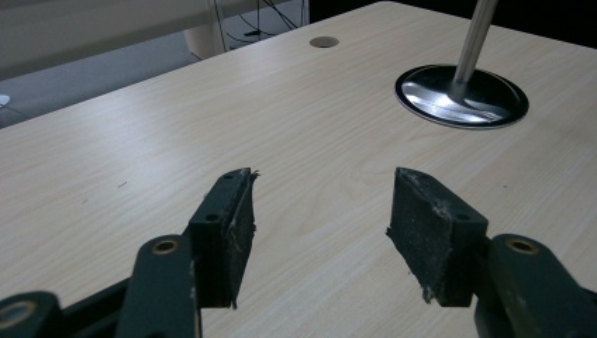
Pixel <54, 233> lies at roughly 242 mm from the camera.
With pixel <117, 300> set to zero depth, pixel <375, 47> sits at 410 mm.
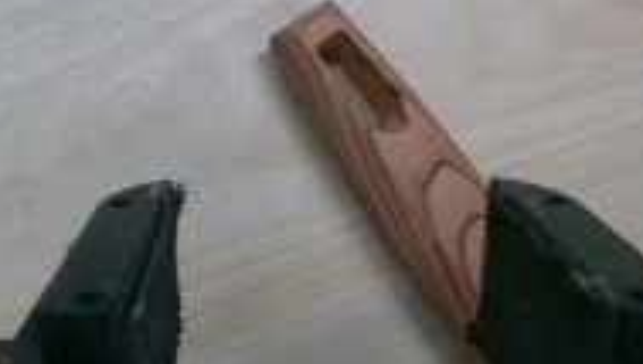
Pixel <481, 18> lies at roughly 163 mm from the camera.
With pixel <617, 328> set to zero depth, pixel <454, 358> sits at 79 mm.
